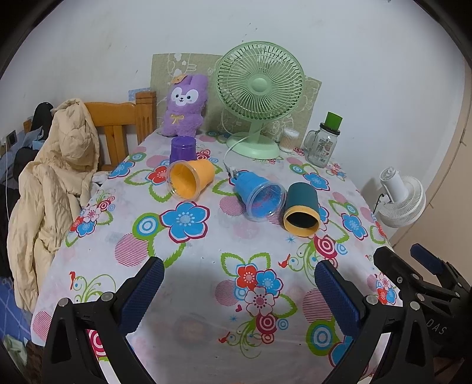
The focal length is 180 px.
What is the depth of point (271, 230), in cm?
31.9
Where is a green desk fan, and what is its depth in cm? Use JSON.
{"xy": [260, 97], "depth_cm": 36.7}
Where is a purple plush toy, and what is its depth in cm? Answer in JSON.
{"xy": [184, 106], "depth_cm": 47.7}
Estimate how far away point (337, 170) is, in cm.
58.8
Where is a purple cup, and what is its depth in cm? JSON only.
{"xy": [183, 147], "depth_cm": 34.2}
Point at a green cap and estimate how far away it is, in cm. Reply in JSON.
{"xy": [333, 121], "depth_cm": 46.9}
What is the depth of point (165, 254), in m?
0.25
